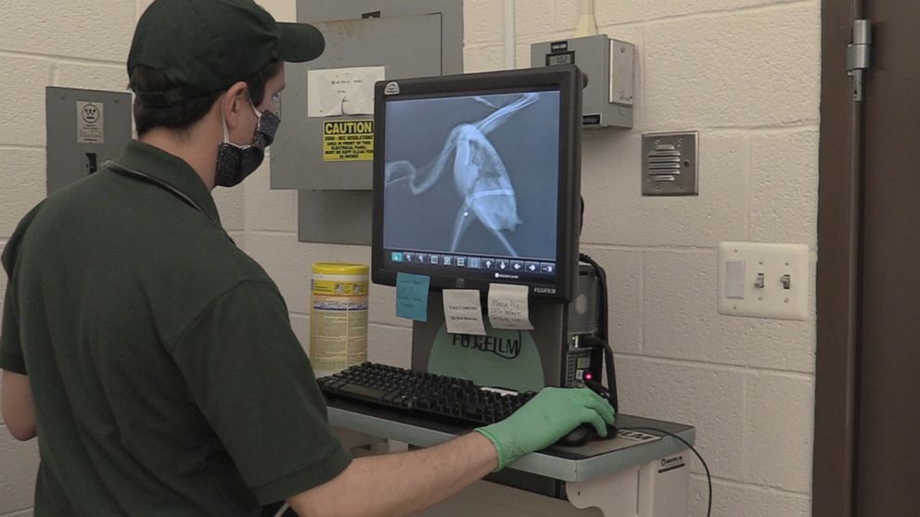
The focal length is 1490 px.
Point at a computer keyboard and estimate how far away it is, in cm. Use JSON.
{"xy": [424, 394], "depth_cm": 248.8}
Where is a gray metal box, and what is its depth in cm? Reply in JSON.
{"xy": [342, 56], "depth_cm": 322.0}
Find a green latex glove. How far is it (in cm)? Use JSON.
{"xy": [547, 422], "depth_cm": 228.0}
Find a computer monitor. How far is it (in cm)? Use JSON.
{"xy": [479, 181], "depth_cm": 255.2}
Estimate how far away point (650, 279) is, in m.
2.782
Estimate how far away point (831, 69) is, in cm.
253.3
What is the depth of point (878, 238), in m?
2.533
